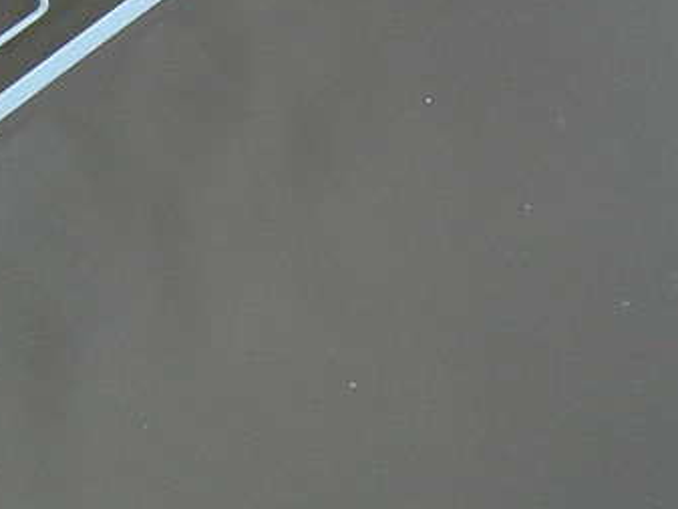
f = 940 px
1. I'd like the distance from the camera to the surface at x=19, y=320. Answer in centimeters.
42.2
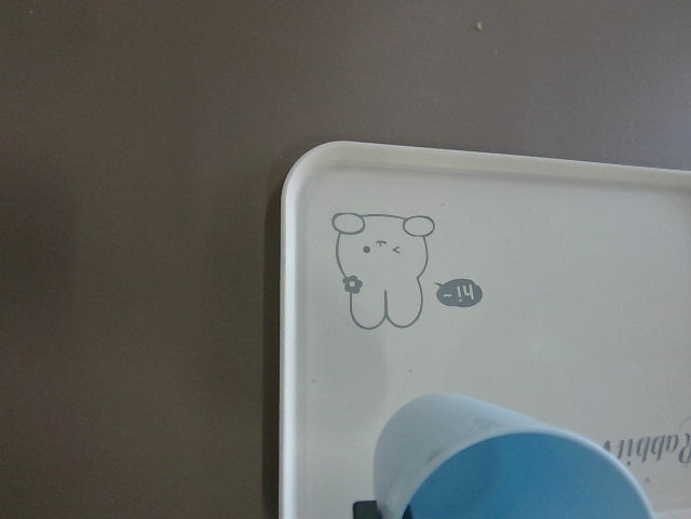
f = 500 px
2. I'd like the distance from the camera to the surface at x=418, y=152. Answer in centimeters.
28.4
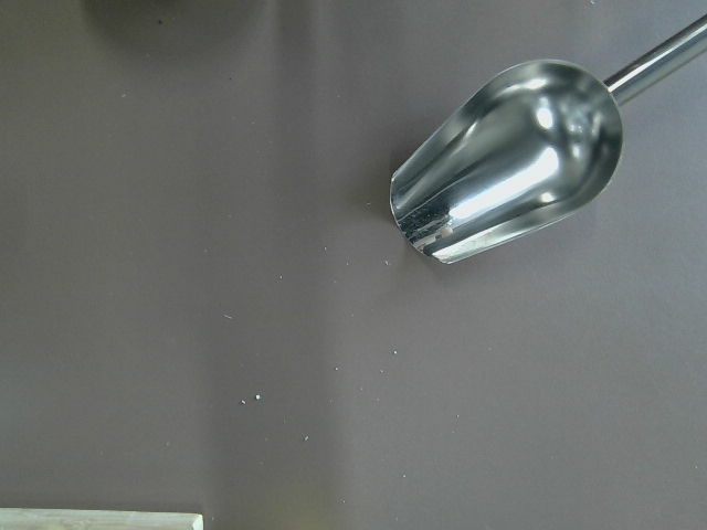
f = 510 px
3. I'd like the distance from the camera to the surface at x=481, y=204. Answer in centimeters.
33.0
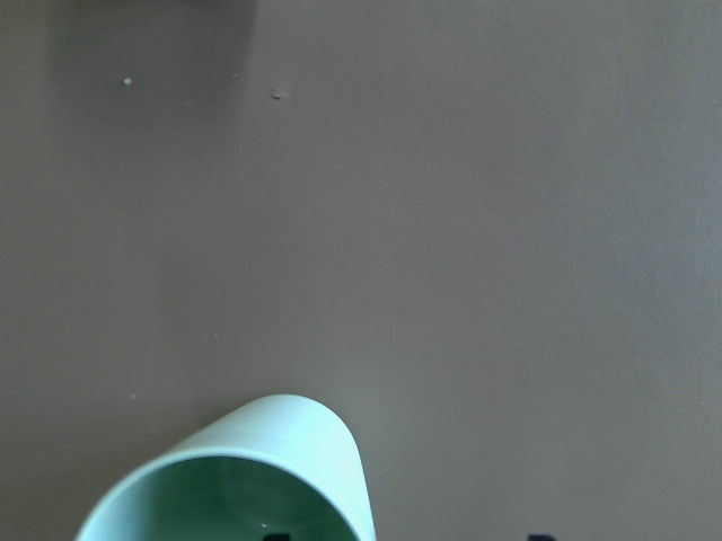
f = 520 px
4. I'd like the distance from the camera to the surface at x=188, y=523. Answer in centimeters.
18.5
